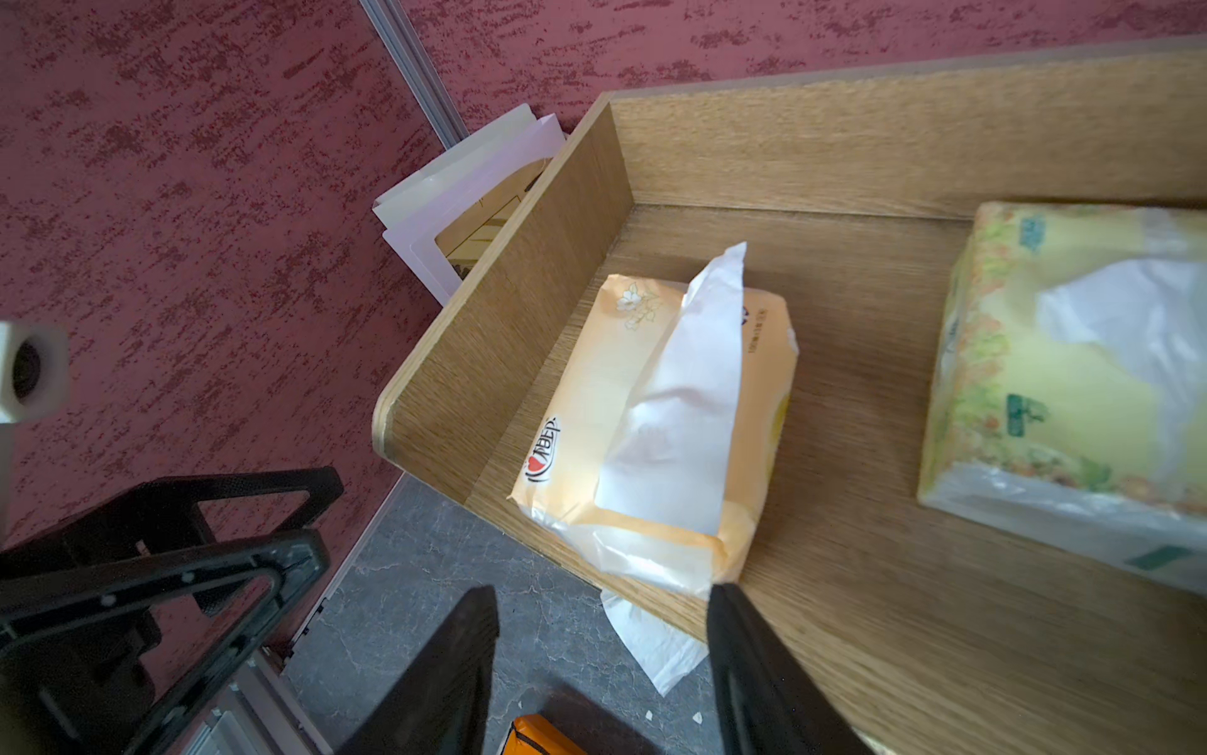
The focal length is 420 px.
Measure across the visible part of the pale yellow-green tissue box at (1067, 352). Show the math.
Real size ≈ 12.4 cm
Edges: (1062, 548), (1072, 205)
Apparent size = √((1072 − 1062)² + (548 − 205)²) = 343 px
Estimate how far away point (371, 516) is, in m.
0.728
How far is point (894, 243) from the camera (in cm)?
24.9
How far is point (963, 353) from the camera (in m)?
0.160
